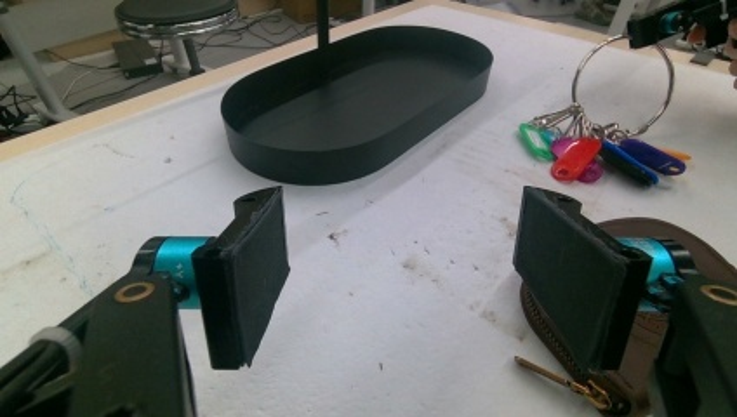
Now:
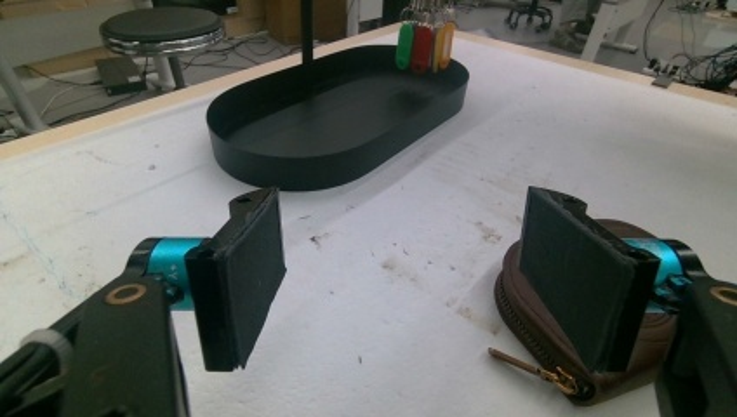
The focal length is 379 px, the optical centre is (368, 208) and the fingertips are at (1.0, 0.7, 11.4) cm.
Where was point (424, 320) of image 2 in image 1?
[447, 324]
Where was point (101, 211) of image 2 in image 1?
[119, 207]
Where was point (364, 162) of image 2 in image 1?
[382, 154]
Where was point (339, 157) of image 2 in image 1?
[356, 149]
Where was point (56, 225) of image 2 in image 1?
[76, 221]
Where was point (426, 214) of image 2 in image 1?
[448, 209]
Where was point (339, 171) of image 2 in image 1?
[357, 163]
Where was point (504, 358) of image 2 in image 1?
[531, 367]
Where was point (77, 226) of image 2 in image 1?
[95, 223]
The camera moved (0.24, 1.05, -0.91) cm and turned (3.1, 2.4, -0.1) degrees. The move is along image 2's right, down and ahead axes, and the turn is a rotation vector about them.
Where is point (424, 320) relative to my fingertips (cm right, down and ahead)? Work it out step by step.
In image 1: (447, 324)
Lens distortion: small
With the camera's turn undone = (447, 324) rotated by (-3.1, -2.4, 0.1) degrees = (432, 346)
Parallax in y = 346 - 320 = 26 px
Pixels from centre = 346 - 208 = 138 px
Depth = (focal length * move down - pixels from centre * move ahead) / parallax = (379 * 1.05 - 138 * (-0.91)) / 26 = (397.95 - (-125.58)) / 26 = 523.53 / 26 = 20.1 cm
Right of the camera = (x - centre x) * depth / focal length = (424 - 368) * 20.1 / 379 = 3.0 cm
Down from the camera = (y - centre y) * depth / focal length = (320 - 208) * 20.1 / 379 = 5.9 cm
From the fingertips = (right, down, depth) - fingertips = (3.0, 5.9, 20.1) - (1.0, 0.7, 11.4) = (2.0, 5.2, 8.7) cm
Would closing now pinch that exact spot? no
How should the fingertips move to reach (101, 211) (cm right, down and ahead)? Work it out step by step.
In image 1: (119, 207)
Lens distortion: small
With the camera's turn undone = (119, 207) rotated by (-3.1, -2.4, 0.1) degrees = (95, 227)
Parallax in y = 227 - 211 = 16 px
Pixels from centre = 227 - 208 = 19 px
Depth = (focal length * move down - pixels from centre * move ahead) / parallax = (379 * 1.05 - 19 * (-0.91)) / 16 = (397.95 - (-17.29)) / 16 = 415.24 / 16 = 26.0 cm
Right of the camera ≈ -18.6 cm
Down from the camera ≈ 0.2 cm
From the fingertips = (right, down, depth) - fingertips = (-18.6, 0.2, 26.0) - (1.0, 0.7, 11.4) = (-19.6, -0.5, 14.6) cm
Would closing now pinch that exact spot? no
